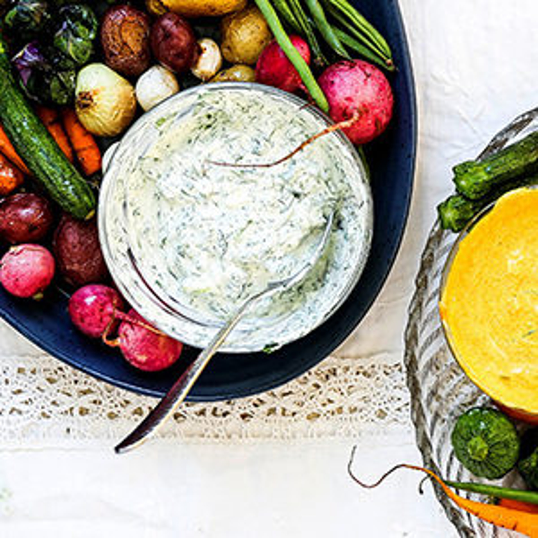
Question: The zucchini at [486, 442] — how wide is it in reality, in m? Reply in plain English.
Answer: About 0.035 m.

Question: The glass bowl at [143, 216] — how wide is it in reality, in m? Reply in plain English.
Answer: About 0.135 m.

Question: how long is the radish root at [294, 151] actually, not in the image
[m] Reply in plain English.
Answer: It's 0.075 m long.

Question: What distance is there between the silver spoon at [211, 349] and the zucchini at [486, 442], in m? Reply in plain English.
Answer: 0.138 m

Question: Can you estimate how far the glass bowl at [143, 216] is from the radish root at [294, 151], in m? Reply in plain English.
Answer: The distance is about 0.088 m.

Question: Camera-to-glass bowl at [143, 216] range, in m? Reply in plain English.
Answer: Estimated at 0.730 m.

Question: depth from camera for the zucchini at [486, 442]
[m] Reply in plain English.
Answer: The camera is 0.686 m from the zucchini at [486, 442].

